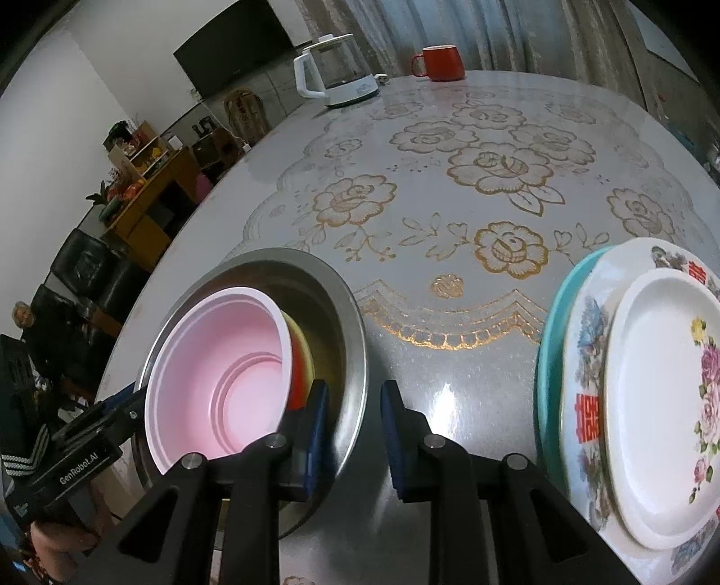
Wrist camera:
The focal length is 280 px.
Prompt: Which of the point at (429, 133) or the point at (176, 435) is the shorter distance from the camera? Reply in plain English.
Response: Of the point at (429, 133) and the point at (176, 435), the shallower in depth is the point at (176, 435).

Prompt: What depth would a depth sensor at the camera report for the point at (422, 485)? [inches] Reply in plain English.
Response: The z-distance from the camera to the point at (422, 485) is 2.4 inches.

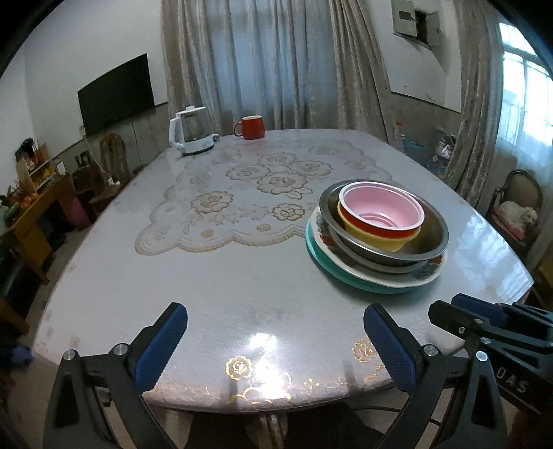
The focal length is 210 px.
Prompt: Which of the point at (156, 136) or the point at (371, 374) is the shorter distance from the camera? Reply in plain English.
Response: Of the point at (156, 136) and the point at (371, 374), the shallower in depth is the point at (371, 374).

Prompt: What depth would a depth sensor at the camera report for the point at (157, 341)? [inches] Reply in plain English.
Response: The z-distance from the camera to the point at (157, 341) is 2.8 inches.

